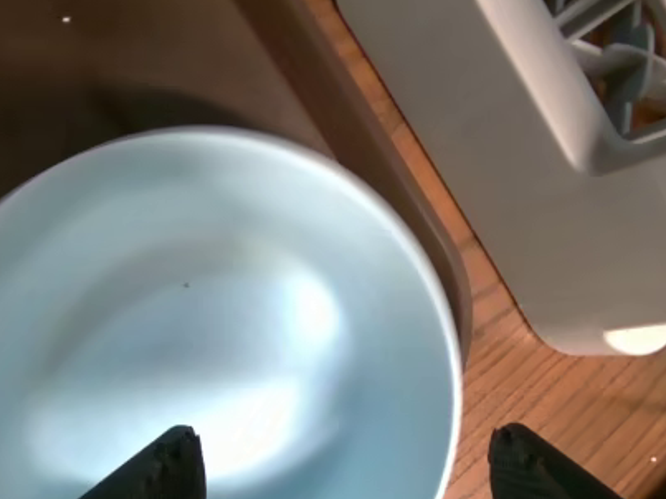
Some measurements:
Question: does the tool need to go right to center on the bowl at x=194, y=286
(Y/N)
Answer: N

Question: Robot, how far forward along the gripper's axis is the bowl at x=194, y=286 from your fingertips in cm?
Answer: About 7.3 centimeters, forward only.

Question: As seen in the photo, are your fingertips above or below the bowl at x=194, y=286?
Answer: In the photo, the fingertips are below the bowl at x=194, y=286.

